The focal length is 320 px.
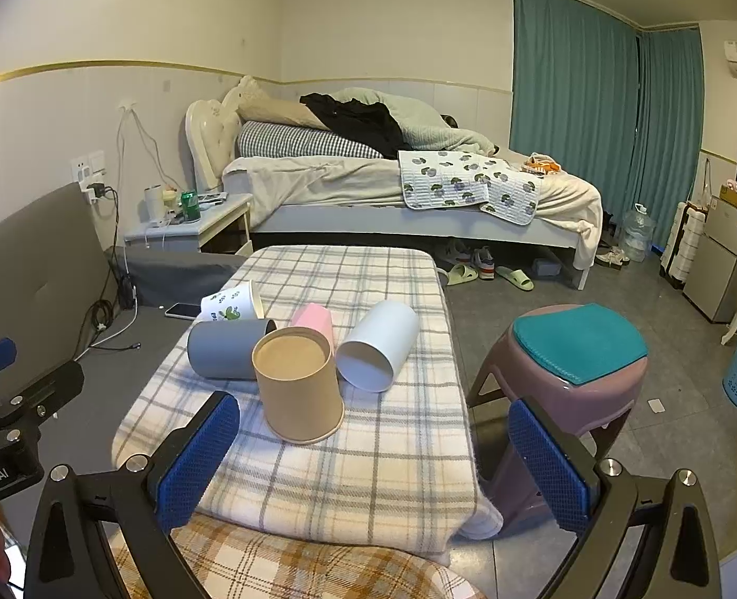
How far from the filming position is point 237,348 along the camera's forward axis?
12.75 inches

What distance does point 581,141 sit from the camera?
2.356m

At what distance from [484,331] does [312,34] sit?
2727 mm

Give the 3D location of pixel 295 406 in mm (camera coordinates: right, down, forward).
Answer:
(-63, 91, 263)

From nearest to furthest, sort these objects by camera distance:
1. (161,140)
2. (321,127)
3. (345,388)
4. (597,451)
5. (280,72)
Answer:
(345,388) < (597,451) < (161,140) < (321,127) < (280,72)

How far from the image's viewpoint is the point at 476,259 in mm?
1639

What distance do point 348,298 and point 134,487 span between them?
470 mm

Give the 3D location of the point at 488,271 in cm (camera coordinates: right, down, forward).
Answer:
(62.5, -14.5, 160.6)

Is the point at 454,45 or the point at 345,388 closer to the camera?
the point at 345,388

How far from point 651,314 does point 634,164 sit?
211.1 centimetres

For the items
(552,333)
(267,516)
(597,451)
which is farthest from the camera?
(597,451)

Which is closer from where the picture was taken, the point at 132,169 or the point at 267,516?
the point at 267,516

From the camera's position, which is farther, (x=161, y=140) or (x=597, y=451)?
(x=161, y=140)

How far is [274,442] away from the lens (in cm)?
28.7

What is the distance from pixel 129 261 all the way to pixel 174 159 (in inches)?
27.87

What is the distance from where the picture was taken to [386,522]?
0.218 meters

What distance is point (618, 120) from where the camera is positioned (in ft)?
7.018

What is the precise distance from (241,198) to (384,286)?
1.032m

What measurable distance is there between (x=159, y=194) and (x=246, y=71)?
4.323 feet

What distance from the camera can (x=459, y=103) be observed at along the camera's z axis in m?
2.342

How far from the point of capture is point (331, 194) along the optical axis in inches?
55.93

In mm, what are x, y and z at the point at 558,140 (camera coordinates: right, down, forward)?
(1781, -1506, 2403)

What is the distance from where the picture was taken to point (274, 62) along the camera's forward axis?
2084 mm
